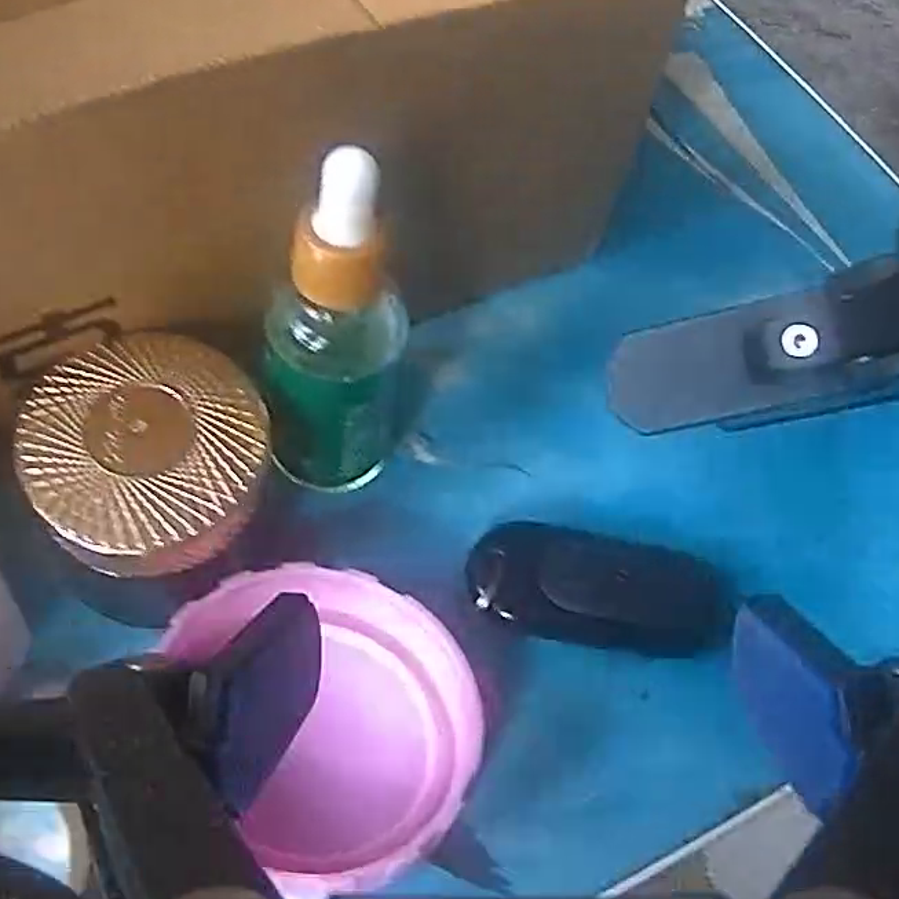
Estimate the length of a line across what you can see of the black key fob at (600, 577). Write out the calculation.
True size ≈ 2.9 cm
Opposite edges: (588, 646), (609, 535)
Size in the image = sqrt((609 - 588)^2 + (646 - 535)^2) = 113 px
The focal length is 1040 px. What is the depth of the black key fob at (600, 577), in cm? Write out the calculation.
Distance = focal length * true size / size in the image = 1040 * 2.9 / 113 = 26.7 cm
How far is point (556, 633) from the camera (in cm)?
25.0
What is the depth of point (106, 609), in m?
0.230
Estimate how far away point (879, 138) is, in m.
1.306
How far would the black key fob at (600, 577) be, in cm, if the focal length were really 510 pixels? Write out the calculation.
Distance = focal length * true size / size in the image = 510 * 2.9 / 113 = 13.1 cm
